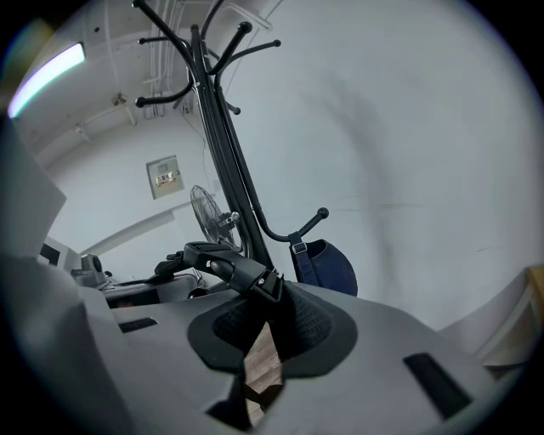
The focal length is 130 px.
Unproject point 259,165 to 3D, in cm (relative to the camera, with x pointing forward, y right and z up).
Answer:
(90.4, -10.3, 38.8)

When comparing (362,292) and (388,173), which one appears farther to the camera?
(362,292)

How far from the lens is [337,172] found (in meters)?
0.483

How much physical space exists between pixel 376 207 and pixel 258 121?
2.752 ft

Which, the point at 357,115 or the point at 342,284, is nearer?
the point at 342,284

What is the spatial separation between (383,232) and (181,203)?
224.7 cm

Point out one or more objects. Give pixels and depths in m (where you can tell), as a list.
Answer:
- rounded blue fabric bag (329, 268): 0.204 m
- curved hook (313, 223): 0.230 m
- smooth hard buckle (242, 273)

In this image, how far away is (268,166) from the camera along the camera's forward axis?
0.832 meters

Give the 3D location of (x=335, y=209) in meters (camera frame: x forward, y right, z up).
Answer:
(0.548, 0.279, 0.038)

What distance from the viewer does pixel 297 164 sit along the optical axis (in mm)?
631

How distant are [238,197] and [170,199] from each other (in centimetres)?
207.8

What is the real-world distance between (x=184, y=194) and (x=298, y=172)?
185.0cm

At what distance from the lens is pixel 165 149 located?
5.169ft

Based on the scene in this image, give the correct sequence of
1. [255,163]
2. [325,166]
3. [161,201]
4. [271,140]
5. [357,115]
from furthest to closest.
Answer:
[161,201] → [255,163] → [271,140] → [325,166] → [357,115]

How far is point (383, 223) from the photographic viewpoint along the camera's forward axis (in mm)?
391

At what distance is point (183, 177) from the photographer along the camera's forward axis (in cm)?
172.7

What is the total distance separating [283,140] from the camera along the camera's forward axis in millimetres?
642

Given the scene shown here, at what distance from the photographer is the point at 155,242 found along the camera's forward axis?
4.896 ft
